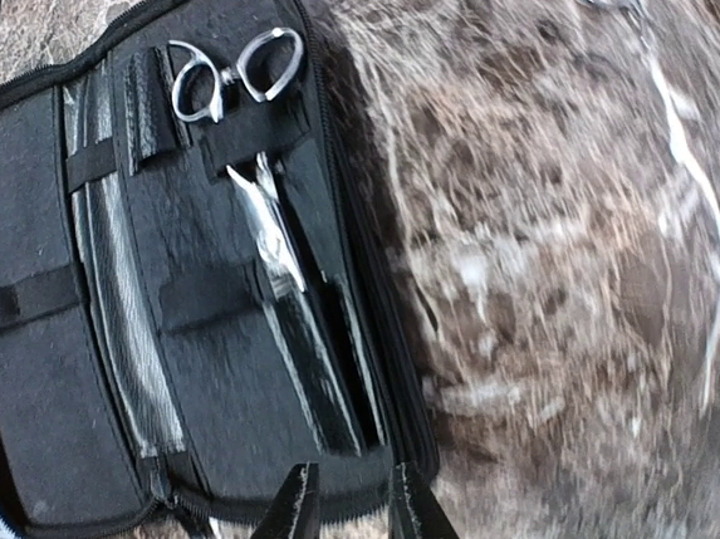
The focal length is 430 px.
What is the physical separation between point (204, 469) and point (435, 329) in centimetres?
10.2

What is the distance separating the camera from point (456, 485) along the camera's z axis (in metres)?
0.130

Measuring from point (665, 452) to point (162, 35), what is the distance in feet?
0.830

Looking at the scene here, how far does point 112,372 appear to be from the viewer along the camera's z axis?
0.496ft

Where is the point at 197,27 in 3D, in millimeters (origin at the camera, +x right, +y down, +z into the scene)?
(-66, -100, 149)

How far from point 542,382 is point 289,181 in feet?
0.339

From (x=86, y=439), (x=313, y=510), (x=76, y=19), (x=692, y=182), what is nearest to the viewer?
(x=313, y=510)

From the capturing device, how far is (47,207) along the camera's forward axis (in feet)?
0.515

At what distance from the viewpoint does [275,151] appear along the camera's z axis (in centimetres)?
13.5

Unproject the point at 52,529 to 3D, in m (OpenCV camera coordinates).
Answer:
(-0.138, 0.118, 0.135)

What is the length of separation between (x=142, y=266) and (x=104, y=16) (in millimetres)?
144

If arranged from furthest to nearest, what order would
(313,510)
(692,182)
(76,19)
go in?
(76,19) → (692,182) → (313,510)

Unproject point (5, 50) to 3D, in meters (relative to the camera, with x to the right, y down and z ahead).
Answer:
(-0.246, -0.151, 0.201)

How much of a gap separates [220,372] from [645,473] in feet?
0.503

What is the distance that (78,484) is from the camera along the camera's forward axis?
142 mm

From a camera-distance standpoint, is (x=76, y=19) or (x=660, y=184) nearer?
(x=660, y=184)

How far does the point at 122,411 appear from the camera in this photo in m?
0.149

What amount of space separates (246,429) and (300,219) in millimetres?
75

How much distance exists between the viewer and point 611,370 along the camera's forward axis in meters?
0.118

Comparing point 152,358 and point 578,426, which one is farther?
point 152,358

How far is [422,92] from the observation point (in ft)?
0.439

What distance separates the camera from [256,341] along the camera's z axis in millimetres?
140

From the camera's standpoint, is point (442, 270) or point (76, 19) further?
point (76, 19)
